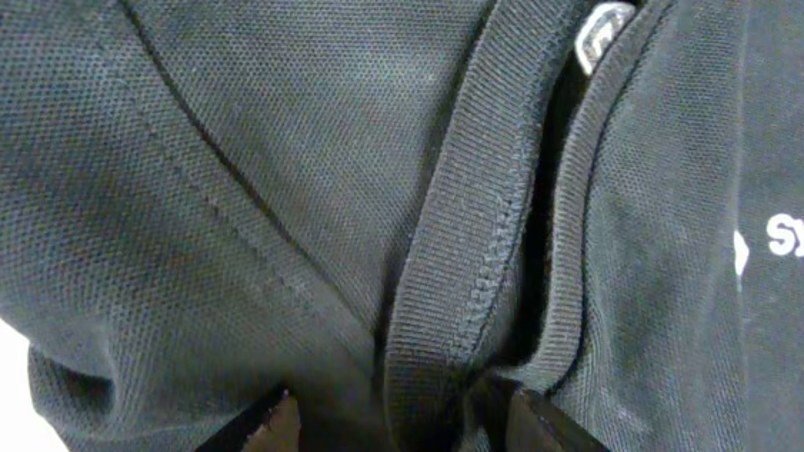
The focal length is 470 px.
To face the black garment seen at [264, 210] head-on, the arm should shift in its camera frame up.
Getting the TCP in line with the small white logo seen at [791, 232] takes eleven centimetres to the right and two centimetres up.
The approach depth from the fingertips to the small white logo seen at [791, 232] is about five centimetres.
